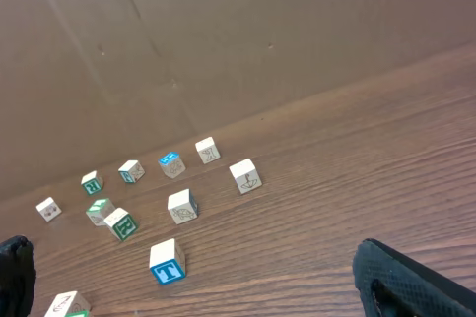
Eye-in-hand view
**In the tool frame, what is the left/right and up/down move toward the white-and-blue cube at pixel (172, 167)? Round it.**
5 centimetres to the left, 19 centimetres down

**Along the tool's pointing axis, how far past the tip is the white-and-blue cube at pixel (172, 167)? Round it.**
approximately 39 centimetres

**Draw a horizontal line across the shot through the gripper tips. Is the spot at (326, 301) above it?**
no

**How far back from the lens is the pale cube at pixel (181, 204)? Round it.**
approximately 41 centimetres

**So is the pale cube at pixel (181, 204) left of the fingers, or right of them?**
left

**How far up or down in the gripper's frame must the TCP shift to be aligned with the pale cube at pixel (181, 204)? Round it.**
17 centimetres down

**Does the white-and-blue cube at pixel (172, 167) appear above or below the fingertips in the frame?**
above

